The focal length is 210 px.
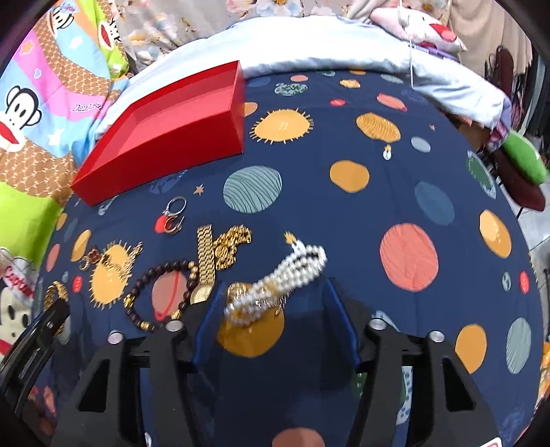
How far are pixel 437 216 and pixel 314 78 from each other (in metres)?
0.301

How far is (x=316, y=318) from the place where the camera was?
11.5cm

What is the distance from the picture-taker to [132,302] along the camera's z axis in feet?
0.453

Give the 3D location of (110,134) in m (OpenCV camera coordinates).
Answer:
(-0.284, -0.165, 0.253)

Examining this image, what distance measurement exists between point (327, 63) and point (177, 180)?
1.117ft

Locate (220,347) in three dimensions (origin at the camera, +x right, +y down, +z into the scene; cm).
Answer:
(-3.4, 7.1, 11.4)

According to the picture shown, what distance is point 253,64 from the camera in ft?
0.980

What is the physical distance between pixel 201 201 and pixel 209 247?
4.9 cm

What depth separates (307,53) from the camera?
303 mm

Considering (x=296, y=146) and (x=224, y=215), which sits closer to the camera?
(x=224, y=215)

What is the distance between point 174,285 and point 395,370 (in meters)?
0.146

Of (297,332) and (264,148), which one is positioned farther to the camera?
(264,148)

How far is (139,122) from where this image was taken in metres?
0.330

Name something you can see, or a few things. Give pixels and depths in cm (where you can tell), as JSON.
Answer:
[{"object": "gold watch", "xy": [206, 264], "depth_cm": 14.3}, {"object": "dark bead bracelet", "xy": [161, 295]}, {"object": "pearl bracelet", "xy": [275, 281]}]

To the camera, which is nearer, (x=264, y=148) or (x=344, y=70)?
(x=264, y=148)

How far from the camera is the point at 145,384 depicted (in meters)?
0.102

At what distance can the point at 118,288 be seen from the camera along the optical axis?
0.483ft

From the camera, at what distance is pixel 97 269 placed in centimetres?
16.2
